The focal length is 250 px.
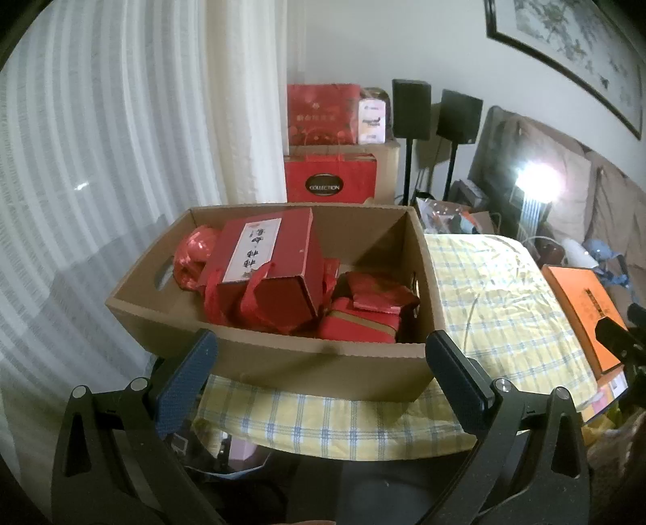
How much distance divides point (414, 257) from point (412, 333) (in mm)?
96

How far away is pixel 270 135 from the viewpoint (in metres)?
0.532

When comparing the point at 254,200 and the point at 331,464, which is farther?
the point at 254,200

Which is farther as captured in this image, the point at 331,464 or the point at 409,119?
the point at 409,119

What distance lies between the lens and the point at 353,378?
204 millimetres

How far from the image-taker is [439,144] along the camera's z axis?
1.039 meters

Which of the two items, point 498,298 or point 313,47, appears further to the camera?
point 313,47

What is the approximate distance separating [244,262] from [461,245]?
42.7cm

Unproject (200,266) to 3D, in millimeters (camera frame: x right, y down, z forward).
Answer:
(-180, 10, 343)

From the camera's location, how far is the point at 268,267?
24.0cm

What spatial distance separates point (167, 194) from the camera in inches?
15.13

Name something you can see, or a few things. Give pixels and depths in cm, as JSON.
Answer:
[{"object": "yellow checked cloth", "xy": [497, 295], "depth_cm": 35.0}, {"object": "open cardboard box", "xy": [319, 366], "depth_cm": 19.6}, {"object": "red bag", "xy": [194, 255], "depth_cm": 34.0}, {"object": "white label", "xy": [253, 248], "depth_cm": 27.1}]

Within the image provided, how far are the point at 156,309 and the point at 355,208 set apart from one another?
34.4cm

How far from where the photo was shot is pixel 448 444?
0.613 ft

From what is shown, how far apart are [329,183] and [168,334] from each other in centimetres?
64.4

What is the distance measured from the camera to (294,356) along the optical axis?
7.53 inches

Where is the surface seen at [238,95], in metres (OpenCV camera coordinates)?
(-0.144, -0.285, 0.347)

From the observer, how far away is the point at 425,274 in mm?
243
